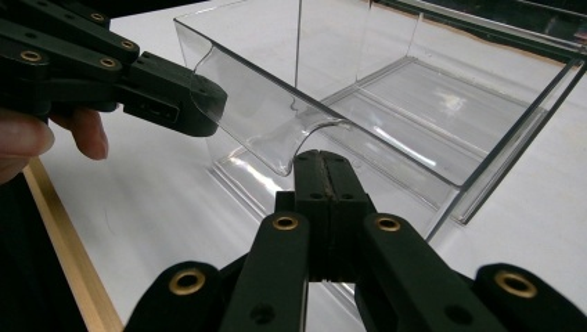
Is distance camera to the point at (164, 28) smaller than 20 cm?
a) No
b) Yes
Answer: a
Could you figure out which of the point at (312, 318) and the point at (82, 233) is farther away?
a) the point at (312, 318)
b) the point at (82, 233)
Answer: b
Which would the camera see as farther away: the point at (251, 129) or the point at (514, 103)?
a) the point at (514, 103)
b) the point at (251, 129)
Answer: a
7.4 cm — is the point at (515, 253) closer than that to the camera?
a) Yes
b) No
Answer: b
